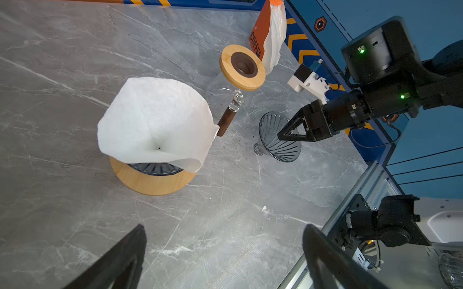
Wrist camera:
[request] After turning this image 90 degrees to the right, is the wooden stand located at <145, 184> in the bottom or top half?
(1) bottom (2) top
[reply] 2
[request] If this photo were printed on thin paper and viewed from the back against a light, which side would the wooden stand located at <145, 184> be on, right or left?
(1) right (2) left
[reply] 1
